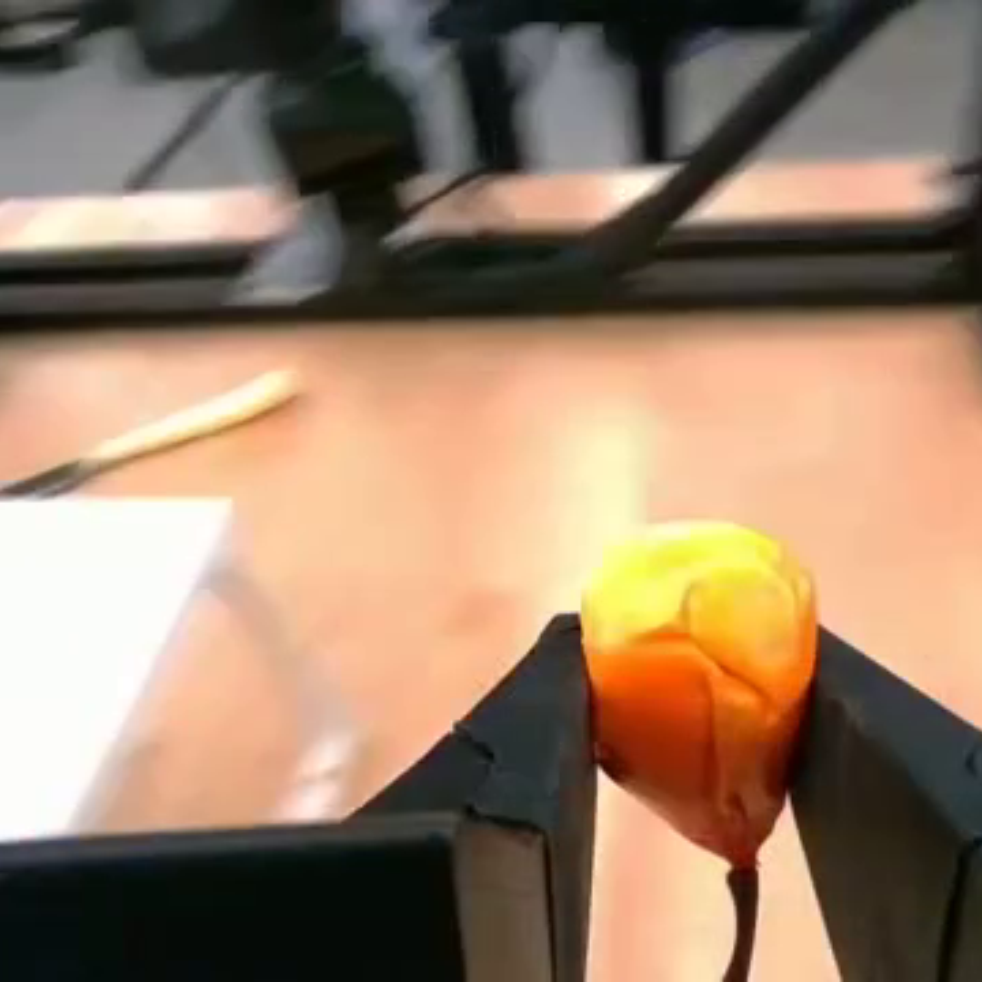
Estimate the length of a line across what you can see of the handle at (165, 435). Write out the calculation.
Physical size ≈ 11.8 cm
Edge pixels: (94, 465), (295, 381)
Apparent size = √((295 − 94)² + (465 − 381)²) = 218 px
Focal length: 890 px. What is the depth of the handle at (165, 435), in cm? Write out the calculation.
Distance = focal length × physical size / apparent size = 890 × 11.8 / 218 = 48.2 cm
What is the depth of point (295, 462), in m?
0.479
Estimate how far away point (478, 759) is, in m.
0.070
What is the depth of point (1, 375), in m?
0.563
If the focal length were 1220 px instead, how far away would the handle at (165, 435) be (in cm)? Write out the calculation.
Distance = focal length × physical size / apparent size = 1220 × 11.8 / 218 = 66.0 cm
